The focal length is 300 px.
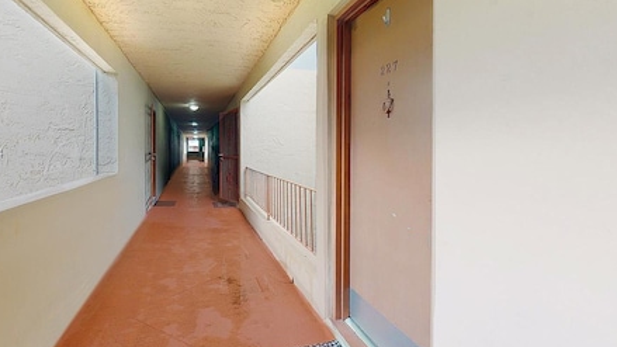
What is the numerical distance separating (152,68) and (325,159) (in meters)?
3.07

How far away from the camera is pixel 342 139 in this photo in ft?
6.09

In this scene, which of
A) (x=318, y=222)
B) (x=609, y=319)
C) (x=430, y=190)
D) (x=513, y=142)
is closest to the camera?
(x=609, y=319)

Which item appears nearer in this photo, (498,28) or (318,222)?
(498,28)

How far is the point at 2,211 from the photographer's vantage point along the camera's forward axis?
3.75ft

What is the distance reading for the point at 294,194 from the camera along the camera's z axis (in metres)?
3.25

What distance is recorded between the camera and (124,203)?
3170 millimetres

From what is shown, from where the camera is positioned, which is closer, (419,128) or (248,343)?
(419,128)

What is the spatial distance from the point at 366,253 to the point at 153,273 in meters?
2.00

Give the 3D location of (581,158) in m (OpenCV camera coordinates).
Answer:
(0.56, -0.04, 0.71)

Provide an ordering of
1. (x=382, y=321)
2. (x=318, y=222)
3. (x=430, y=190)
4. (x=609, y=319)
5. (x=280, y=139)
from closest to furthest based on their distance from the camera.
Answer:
(x=609, y=319), (x=430, y=190), (x=382, y=321), (x=318, y=222), (x=280, y=139)

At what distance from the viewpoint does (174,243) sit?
3.44m

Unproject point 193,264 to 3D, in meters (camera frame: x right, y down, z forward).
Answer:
(-1.18, 0.90, 2.88)

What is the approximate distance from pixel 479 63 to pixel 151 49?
3184mm

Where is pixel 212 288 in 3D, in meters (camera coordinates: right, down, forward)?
(-0.81, 0.93, 2.41)

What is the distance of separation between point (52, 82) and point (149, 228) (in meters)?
2.66

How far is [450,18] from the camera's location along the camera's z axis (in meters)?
0.99

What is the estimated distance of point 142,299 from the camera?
2139mm

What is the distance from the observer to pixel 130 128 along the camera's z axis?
336 centimetres

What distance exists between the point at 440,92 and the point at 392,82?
0.46 metres

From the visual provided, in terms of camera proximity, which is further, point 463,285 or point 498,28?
point 463,285

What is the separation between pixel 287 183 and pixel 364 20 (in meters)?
2.07

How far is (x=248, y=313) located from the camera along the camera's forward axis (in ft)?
6.81
